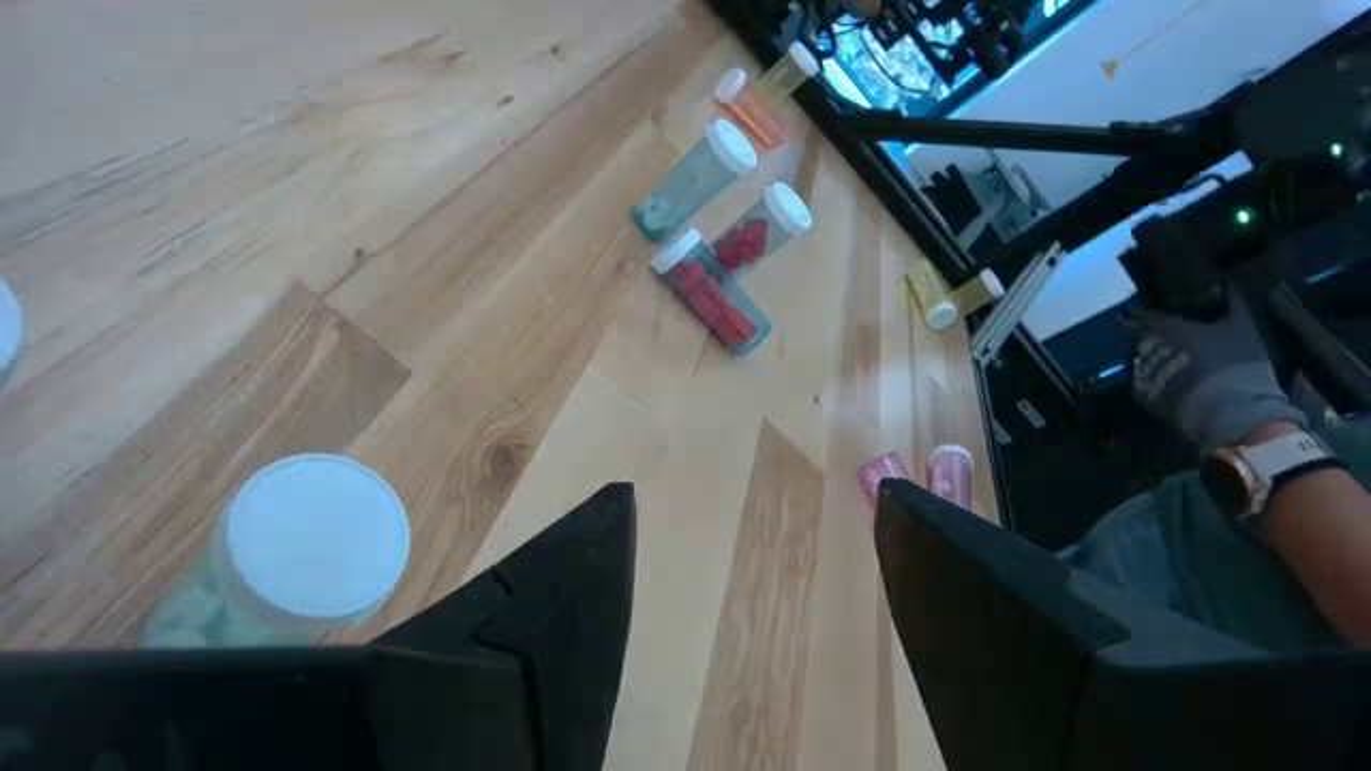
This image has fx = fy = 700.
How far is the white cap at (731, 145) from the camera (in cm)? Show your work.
Real size ≈ 2.6 cm
Opposite edges: (710, 124), (753, 167)
Apparent size = √((753 − 710)² + (167 − 124)²) = 61 px
Distance from the camera = focal length × real size ÷ apparent size = 700 × 2.6 ÷ 61 = 29.8 cm
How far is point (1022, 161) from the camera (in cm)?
72.5
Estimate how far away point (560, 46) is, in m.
0.373
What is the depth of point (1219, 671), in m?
0.045
